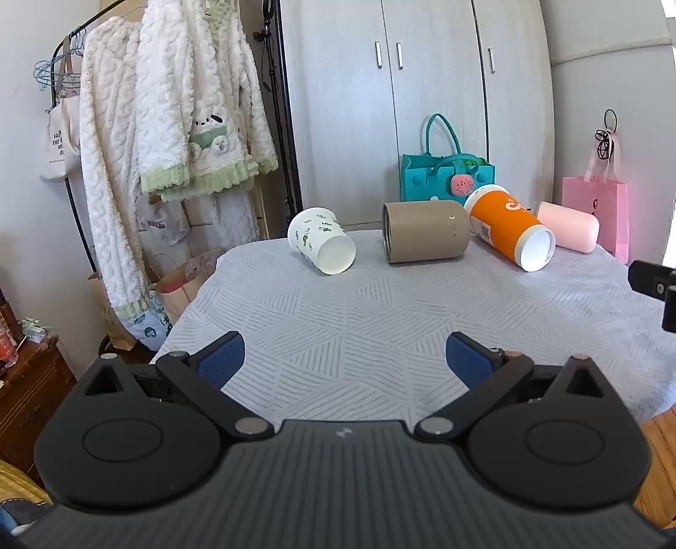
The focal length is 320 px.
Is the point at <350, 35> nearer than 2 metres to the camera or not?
Yes.
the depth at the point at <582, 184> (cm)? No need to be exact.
83 centimetres.
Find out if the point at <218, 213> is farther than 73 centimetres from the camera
Yes.
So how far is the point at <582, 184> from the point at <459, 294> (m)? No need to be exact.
0.92 metres.
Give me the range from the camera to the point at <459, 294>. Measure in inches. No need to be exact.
13 inches.
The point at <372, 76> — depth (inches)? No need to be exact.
37 inches.
